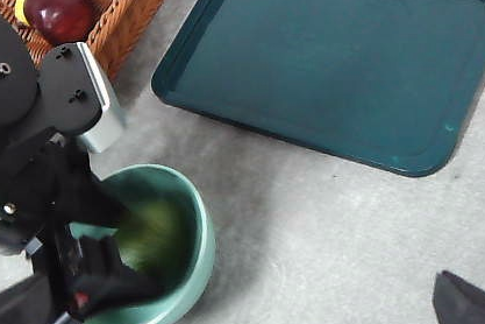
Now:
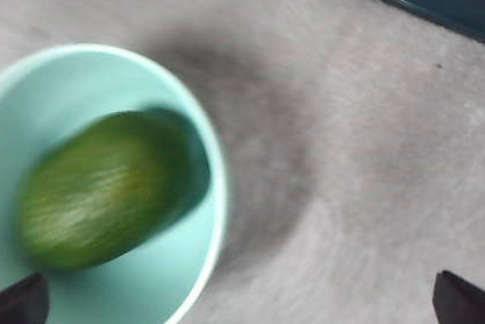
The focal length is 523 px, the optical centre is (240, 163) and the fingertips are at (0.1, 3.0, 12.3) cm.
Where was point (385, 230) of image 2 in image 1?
[311, 271]
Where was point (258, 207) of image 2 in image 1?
[234, 267]
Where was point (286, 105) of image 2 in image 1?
[250, 206]
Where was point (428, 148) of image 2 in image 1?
[332, 221]
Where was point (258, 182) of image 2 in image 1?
[234, 252]
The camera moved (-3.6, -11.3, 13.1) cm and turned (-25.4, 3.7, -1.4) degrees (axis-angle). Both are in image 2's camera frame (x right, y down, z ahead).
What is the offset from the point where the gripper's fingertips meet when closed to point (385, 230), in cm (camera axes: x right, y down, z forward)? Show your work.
Same point in image 1: (311, 271)
Lens distortion: small
With the camera's turn undone = (311, 271) rotated by (25.4, -3.7, 1.4) degrees = (277, 37)
Shift in y = 37 - 230 = -193 px
Pixels from centre = 37 - 163 = -126 px
Depth = (focal length * move down - pixels from centre * move ahead) / shift = (523 * (-11.3) - (-126) * 13.1) / (-193) = (-5909.9 - (-1650.6)) / (-193) = -4259.3 / (-193) = 22.1 cm
Right of the camera = (x - centre x) * depth / focal length = (385 - 240) * 22.1 / 523 = 6.1 cm
Down from the camera = (y - centre y) * depth / focal length = (230 - 163) * 22.1 / 523 = 2.8 cm
From the fingertips = (right, down, depth) - fingertips = (6.1, 2.8, 22.1) - (0.1, 3.0, 12.3) = (6.0, -0.2, 9.8) cm
Would closing now pinch that exact spot? no
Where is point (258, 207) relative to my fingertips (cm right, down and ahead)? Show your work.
Same point in image 1: (234, 267)
Lens distortion: small
With the camera's turn undone = (234, 267) rotated by (25.4, -3.7, 1.4) degrees = (200, 30)
Shift in y = 30 - 207 = -177 px
Pixels from centre = 30 - 163 = -133 px
Depth = (focal length * move down - pixels from centre * move ahead) / shift = (523 * (-11.3) - (-133) * 13.1) / (-177) = (-5909.9 - (-1742.3)) / (-177) = -4167.6 / (-177) = 23.5 cm
Right of the camera = (x - centre x) * depth / focal length = (258 - 240) * 23.5 / 523 = 0.8 cm
Down from the camera = (y - centre y) * depth / focal length = (207 - 163) * 23.5 / 523 = 2.0 cm
From the fingertips = (right, down, depth) - fingertips = (0.8, 2.0, 23.5) - (0.1, 3.0, 12.3) = (0.7, -1.0, 11.2) cm
Would closing now pinch that exact spot? no
